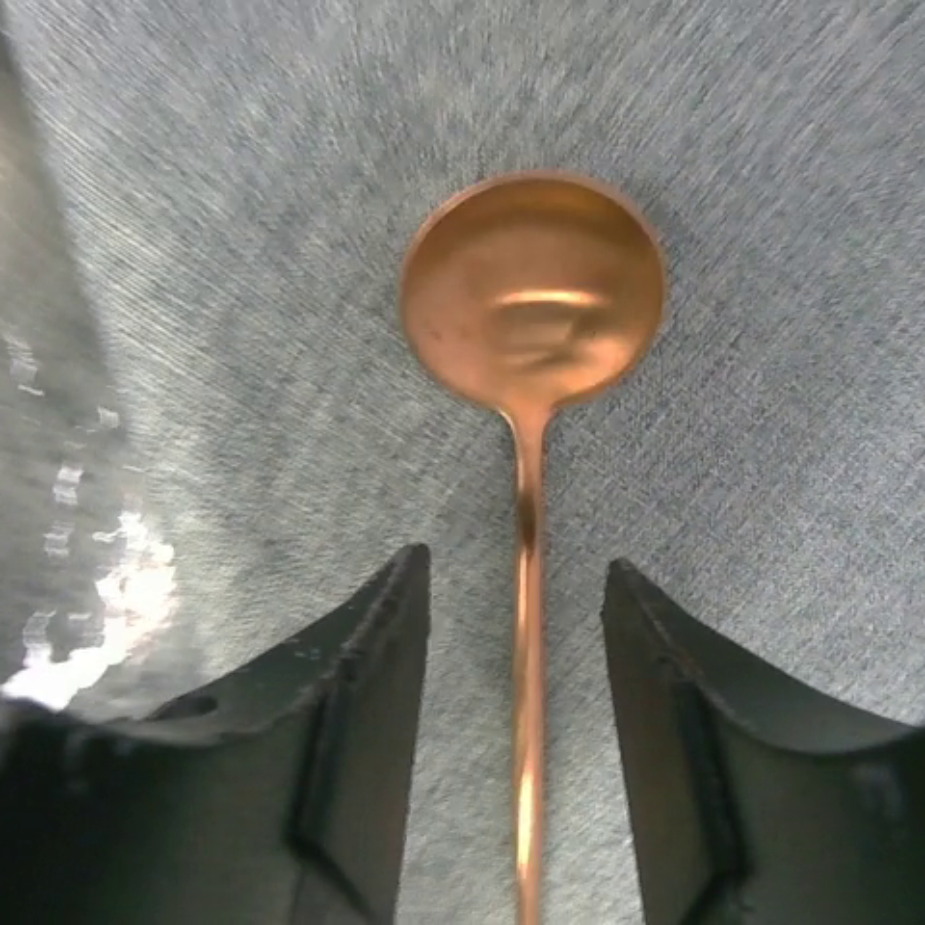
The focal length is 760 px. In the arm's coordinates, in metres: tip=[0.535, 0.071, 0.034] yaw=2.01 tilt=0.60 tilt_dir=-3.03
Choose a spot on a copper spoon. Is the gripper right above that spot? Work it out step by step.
Copper spoon: at (532, 290)
Where the gripper would land: (492, 535)
Error right in the image ≈ 0.006 m
Error up in the image ≈ 0.053 m
Image right, in the arm's axes = (cos(yaw), sin(yaw)) = (cos(2.01), sin(2.01)) = (-0.425, 0.905)
Image up, in the arm's axes = (-sin(yaw), cos(yaw)) = (-0.905, -0.425)
Move = error right × image right + error up × image up = 0.006 × (-0.425, 0.905) + 0.053 × (-0.905, -0.425) = (-0.051, -0.017) m
Goal = tip + move = (0.535, 0.071) + (-0.051, -0.017) = (0.484, 0.054) m
Length of the move = √((-0.051)² + (-0.017)²) = 0.054 m
Lined up (within 0.02 m)? 0.054 ≥ 0.02, so no
